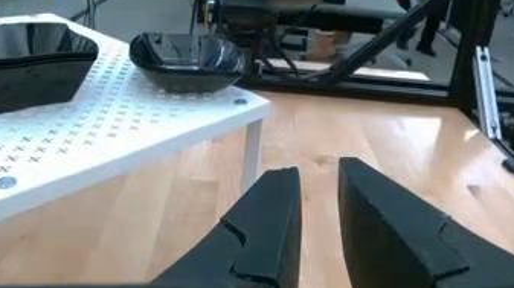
**Approach-axis distance from fingertips to the glossy black square dish located at 189,63, please.**
~24.1 cm

**In the left-right direction, how far is the glossy black square dish located at 189,63 from the fingers?**
left 6.6 cm

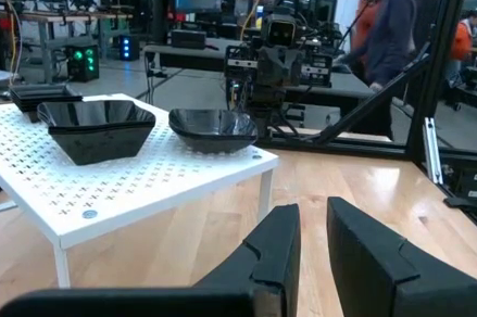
**Approach-axis distance from fingertips to the glossy black square dish located at 215,131, please.**
~24.7 cm

**In the left-right direction, how far is the glossy black square dish located at 215,131 from the fingers?**
left 7.2 cm

